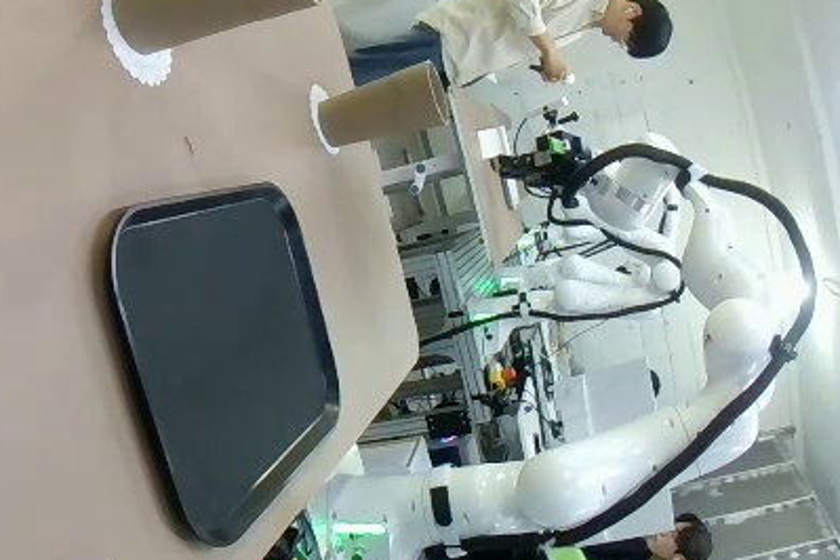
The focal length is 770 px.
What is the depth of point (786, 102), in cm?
399.6
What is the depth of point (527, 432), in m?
2.550
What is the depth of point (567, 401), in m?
2.614
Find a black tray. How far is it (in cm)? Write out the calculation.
Position in the image: (215, 300)
Endpoints: (188, 198), (267, 503)
Apparent span = sqrt((267 - 188)**2 + (503 - 198)**2) = 315 px
Physical span ~ 26.3 cm
Distance from the camera = focal length * physical span / apparent span = 770 * 26.3 / 315 = 64.3 cm
